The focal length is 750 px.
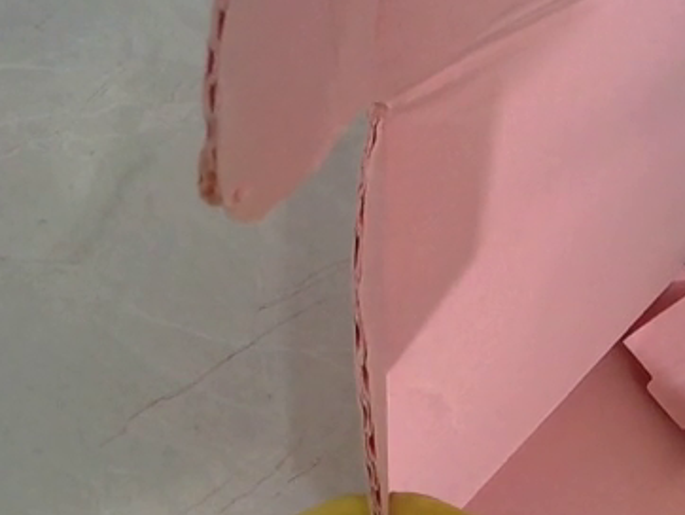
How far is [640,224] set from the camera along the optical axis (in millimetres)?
181

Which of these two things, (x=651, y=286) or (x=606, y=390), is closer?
(x=651, y=286)

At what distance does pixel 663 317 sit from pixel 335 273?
102 millimetres

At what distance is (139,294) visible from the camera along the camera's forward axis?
0.664 feet

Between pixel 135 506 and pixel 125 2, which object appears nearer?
pixel 135 506

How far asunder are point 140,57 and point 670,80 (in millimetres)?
156

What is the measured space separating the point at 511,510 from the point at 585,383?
0.165ft

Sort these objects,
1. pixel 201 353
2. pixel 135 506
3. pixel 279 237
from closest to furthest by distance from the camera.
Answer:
pixel 135 506, pixel 201 353, pixel 279 237

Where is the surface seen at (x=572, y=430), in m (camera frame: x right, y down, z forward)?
(0.071, 0.053, 0.225)

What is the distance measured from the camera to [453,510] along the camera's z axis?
84 millimetres

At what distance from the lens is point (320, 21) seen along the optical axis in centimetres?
7.2

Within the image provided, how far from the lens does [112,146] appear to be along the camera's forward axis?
218 millimetres

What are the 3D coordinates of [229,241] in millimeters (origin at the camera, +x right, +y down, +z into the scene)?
(-32, -5, 218)

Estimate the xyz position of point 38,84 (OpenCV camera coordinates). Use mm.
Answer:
(-88, -50, 219)

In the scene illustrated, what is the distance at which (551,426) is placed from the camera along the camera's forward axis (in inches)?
8.76

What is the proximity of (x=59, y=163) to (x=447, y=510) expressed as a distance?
165 millimetres

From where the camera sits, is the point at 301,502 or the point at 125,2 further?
the point at 125,2

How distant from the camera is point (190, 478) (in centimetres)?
18.7

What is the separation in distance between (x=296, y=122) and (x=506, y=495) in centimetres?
16.4

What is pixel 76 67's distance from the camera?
0.740 feet

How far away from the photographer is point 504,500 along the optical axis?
208 mm

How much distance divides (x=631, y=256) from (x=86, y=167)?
0.150 metres

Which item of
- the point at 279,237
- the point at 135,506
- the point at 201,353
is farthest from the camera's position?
the point at 279,237
